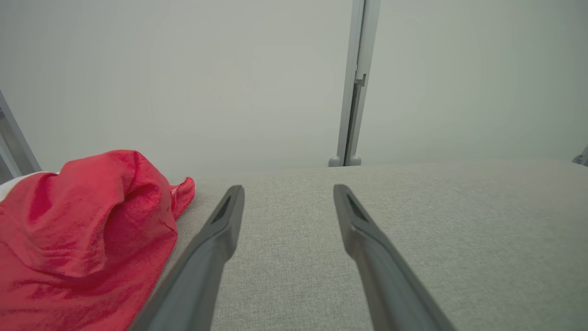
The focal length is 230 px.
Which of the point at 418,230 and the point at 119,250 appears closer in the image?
the point at 119,250

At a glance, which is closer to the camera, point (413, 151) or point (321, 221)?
point (321, 221)

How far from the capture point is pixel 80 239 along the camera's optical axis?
0.14m

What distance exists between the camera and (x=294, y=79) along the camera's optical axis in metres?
0.64

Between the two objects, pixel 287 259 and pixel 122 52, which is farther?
pixel 122 52

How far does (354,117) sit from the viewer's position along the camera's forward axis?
0.73 metres

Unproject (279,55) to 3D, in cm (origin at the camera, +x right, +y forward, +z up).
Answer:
(-4.4, 60.9, 32.9)

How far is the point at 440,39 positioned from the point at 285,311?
2.582ft

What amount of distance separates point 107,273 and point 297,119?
60.8cm

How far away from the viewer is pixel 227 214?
8.9 cm

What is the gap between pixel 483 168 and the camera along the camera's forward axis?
1.418ft

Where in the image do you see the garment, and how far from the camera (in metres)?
(83, 238), 0.145 metres

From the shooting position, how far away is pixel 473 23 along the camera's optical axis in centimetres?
60.8

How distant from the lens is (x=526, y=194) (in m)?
0.35

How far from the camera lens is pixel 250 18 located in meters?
0.56

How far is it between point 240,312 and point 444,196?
32.5cm

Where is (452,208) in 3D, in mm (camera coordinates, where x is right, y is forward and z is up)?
(220, 312, -46)

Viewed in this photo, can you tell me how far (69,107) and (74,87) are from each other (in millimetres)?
65
